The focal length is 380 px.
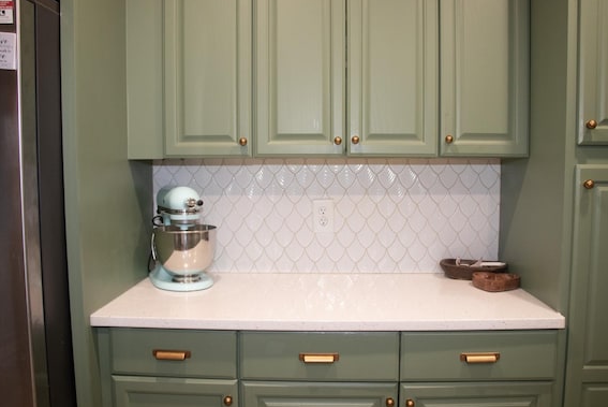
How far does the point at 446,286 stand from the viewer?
1.58m

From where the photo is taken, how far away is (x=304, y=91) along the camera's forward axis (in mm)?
1456

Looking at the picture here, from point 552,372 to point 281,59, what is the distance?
145 centimetres

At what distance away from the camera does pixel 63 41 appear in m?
1.19

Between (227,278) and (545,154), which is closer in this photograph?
(545,154)

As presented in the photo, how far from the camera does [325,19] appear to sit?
56.6 inches

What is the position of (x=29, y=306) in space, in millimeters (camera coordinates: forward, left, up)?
(1082, 759, -285)

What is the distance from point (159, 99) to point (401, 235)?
1.20 meters

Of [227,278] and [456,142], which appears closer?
[456,142]

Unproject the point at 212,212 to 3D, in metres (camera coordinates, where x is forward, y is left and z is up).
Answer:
(1.81, 0.43, -0.04)

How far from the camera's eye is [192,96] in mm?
1481

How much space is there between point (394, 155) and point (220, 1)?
2.89ft

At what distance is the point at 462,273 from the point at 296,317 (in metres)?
0.83

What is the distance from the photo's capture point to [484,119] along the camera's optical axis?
4.72 ft

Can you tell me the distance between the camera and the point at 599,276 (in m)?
1.23

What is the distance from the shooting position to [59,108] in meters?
1.19

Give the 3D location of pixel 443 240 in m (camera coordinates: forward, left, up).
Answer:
(1.77, -0.66, -0.17)

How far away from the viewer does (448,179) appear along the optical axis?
5.77ft

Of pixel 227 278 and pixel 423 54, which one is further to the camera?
pixel 227 278

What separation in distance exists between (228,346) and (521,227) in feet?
4.00

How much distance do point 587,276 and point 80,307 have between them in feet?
5.41
